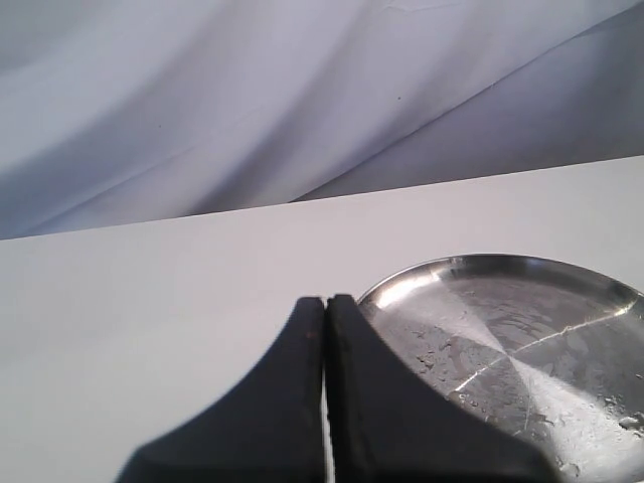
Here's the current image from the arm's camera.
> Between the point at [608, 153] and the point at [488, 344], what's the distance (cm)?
82 cm
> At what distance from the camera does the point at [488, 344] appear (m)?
0.37 m
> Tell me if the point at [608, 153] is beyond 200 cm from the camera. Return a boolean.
False
